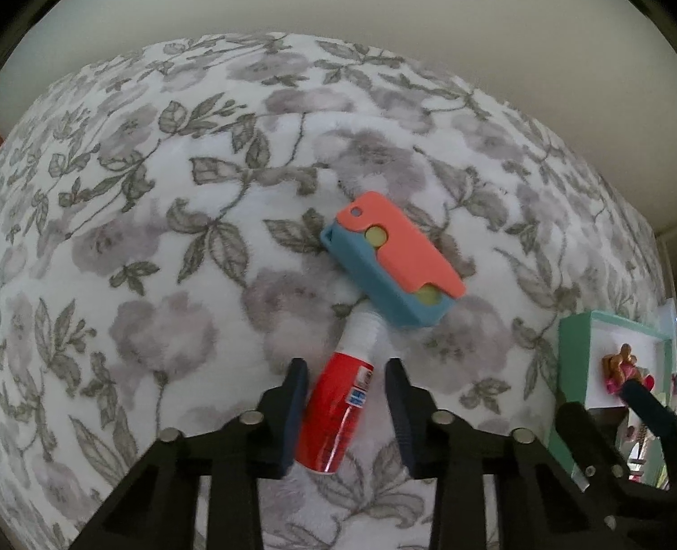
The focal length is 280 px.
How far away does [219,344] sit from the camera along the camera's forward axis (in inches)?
4.79

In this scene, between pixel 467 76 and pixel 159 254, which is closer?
pixel 159 254

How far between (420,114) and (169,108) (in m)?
0.209

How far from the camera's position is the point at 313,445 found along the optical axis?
9.4 cm

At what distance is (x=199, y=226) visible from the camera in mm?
137

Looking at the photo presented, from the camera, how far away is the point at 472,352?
136mm

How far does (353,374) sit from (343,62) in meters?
0.264

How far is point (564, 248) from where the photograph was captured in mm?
164

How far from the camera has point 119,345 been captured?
4.41 inches

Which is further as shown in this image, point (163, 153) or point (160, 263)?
point (163, 153)

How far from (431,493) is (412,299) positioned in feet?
0.355

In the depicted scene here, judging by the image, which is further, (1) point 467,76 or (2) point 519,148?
(1) point 467,76

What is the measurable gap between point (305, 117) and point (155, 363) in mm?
177

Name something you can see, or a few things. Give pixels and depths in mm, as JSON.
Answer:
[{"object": "bed", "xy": [174, 266], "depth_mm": 130}, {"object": "toy block", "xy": [390, 266], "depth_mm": 125}, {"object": "bottle", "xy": [334, 414], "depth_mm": 98}]

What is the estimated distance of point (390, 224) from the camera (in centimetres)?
13.0

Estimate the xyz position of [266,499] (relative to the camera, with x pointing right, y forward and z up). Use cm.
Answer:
(-3.7, 9.9, -10.9)

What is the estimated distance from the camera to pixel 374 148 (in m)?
0.164

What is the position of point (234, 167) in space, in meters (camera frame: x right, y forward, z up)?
(-0.064, 0.153, 0.067)
